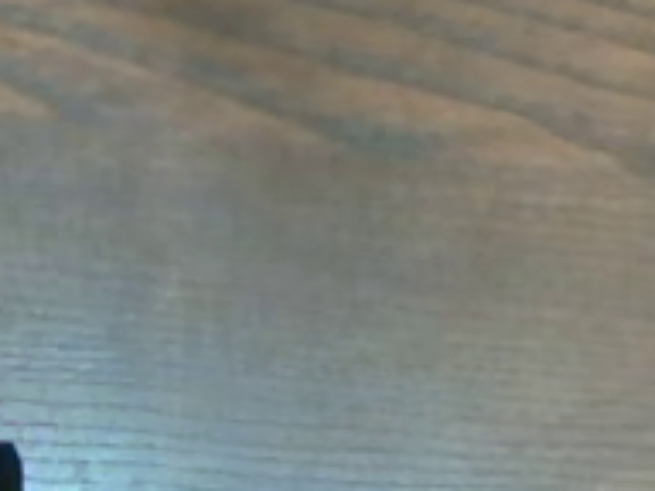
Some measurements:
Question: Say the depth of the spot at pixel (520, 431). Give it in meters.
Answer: 0.324

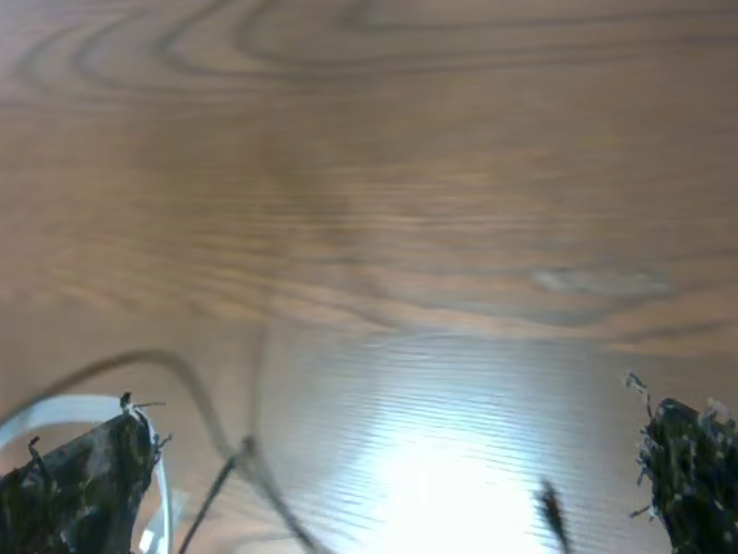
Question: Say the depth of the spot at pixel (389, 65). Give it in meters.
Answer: 0.383

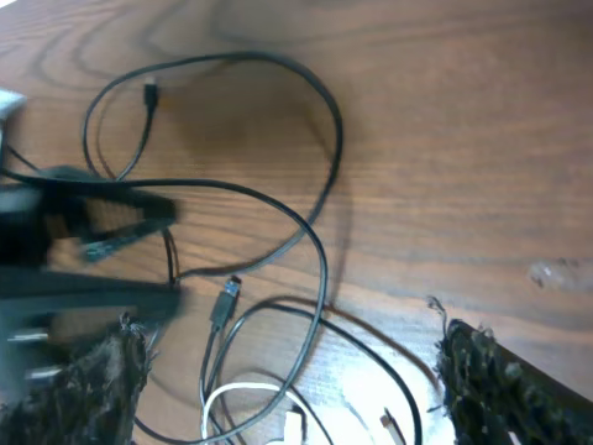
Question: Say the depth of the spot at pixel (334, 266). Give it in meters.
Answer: 0.302

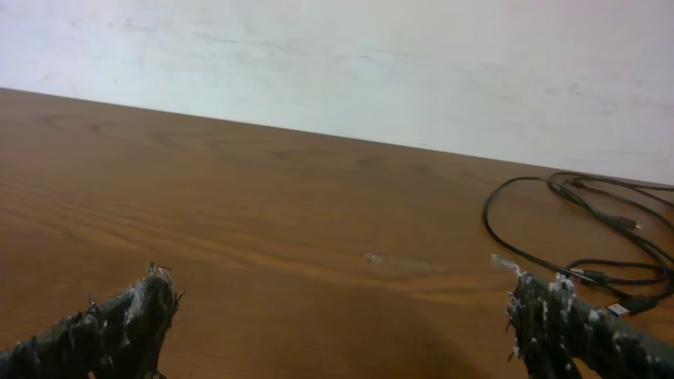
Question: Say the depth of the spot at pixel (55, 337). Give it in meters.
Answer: 0.065

